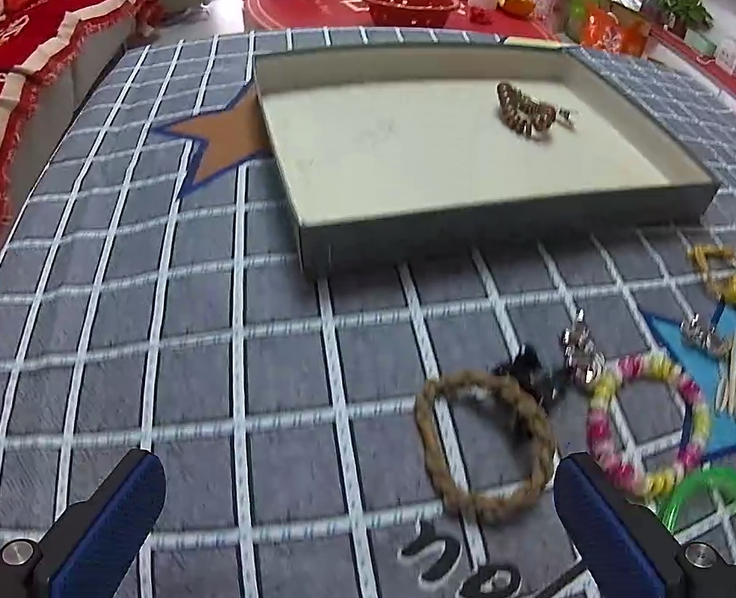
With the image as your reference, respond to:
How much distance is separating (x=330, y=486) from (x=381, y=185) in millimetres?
169

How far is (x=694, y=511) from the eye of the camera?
0.148 m

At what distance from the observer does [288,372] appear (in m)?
0.186

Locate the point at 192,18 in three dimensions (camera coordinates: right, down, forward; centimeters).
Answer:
(-97.6, -159.8, 216.0)

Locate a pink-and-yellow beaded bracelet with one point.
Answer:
(651, 423)

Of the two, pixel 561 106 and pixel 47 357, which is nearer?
pixel 47 357

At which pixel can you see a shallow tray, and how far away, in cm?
(502, 231), 22.7 cm

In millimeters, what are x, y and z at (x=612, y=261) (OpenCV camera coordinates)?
(138, -22, 238)

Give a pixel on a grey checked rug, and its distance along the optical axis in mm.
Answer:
(202, 333), 196 mm

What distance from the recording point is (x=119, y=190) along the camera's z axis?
260 millimetres

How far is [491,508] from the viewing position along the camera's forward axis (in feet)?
0.493

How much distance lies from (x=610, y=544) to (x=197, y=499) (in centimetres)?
13.6

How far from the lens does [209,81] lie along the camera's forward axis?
0.362 m

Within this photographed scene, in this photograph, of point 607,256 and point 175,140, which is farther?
point 175,140

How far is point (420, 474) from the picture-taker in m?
0.161

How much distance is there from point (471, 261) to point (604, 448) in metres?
0.111

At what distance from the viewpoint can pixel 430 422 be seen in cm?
17.3

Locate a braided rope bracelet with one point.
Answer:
[485, 446]

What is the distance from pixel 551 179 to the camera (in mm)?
277

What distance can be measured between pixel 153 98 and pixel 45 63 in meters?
0.925

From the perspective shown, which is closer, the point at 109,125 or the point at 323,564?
the point at 323,564
